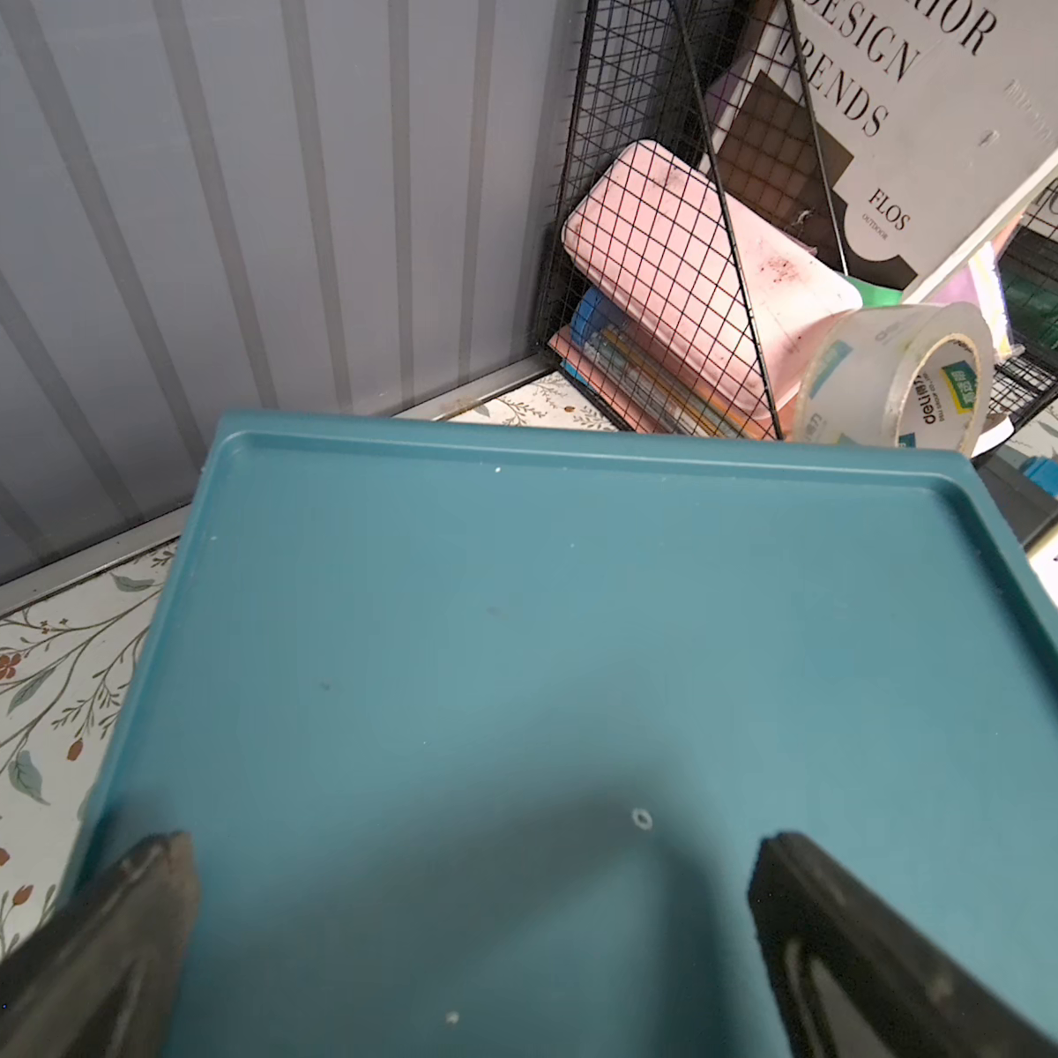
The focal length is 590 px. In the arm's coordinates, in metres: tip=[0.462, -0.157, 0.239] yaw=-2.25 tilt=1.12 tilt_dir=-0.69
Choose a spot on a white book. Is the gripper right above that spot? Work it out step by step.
White book: at (963, 93)
Where the gripper would land: (465, 867)
Error right in the picture ≈ 0.240 m
Error up in the picture ≈ 0.309 m
Picture right, in the arm's axes = (cos(yaw), sin(yaw)) = (cos(-2.25), sin(-2.25)) = (-0.628, -0.778)
Picture up, in the arm's axes = (-sin(yaw), cos(yaw)) = (0.778, -0.628)
Move = error right × picture right + error up × picture up = 0.240 × (-0.628, -0.778) + 0.309 × (0.778, -0.628) = (0.090, -0.381) m
Target = tip + move = (0.462, -0.157) + (0.090, -0.381) = (0.552, -0.538) m
Distance to move = √(0.090² + (-0.381)²) = 0.391 m
Lined up (within 0.02 m)? 0.391 ≥ 0.02, so no
